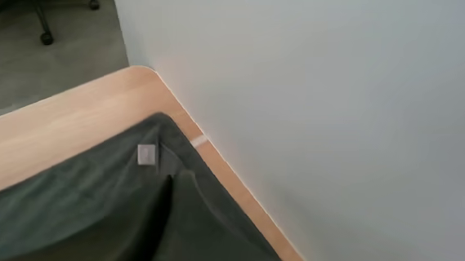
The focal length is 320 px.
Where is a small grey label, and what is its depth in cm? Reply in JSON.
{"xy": [145, 149], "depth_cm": 49.0}
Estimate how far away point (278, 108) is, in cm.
30.2
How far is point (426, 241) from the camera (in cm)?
21.8
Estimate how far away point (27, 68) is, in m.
1.616
